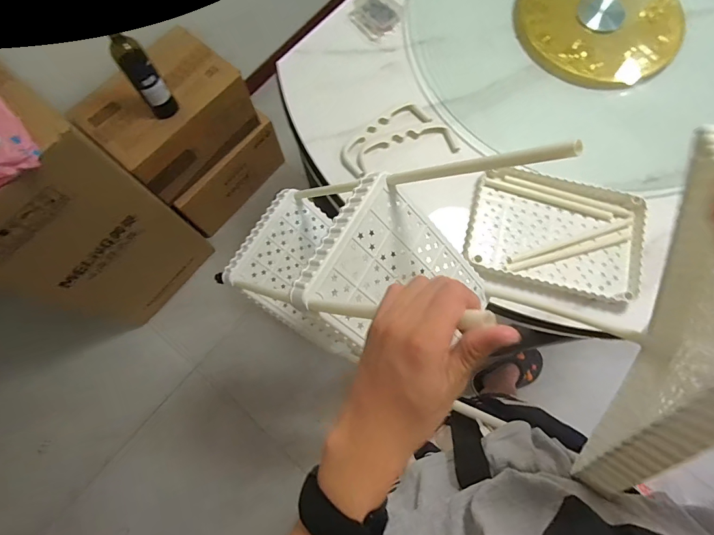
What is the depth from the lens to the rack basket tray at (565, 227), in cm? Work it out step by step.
Edge pixels: (469, 213), (642, 254)
Physical size across the view ≈ 31.1 cm
Apparent size = √((642 - 469)² + (254 - 213)²) = 178 px
Focal length ≈ 390 px
Distance = focal length × physical size / apparent size = 390 × 31.1 / 178 = 68.1 cm
